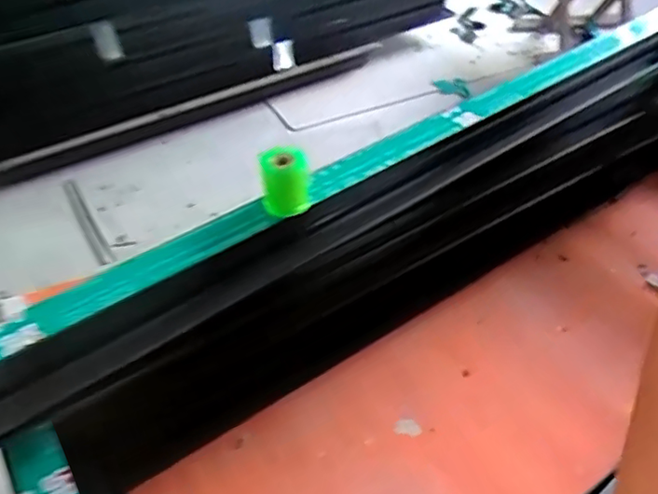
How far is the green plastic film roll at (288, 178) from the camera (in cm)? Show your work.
Edges: (284, 146), (284, 218)
Real size ~ 7.2 cm
Size in the image = 218 - 146 = 72 px
Focal length ~ 590 px
Distance = focal length * real size / size in the image = 590 * 7.2 / 72 = 59.0 cm
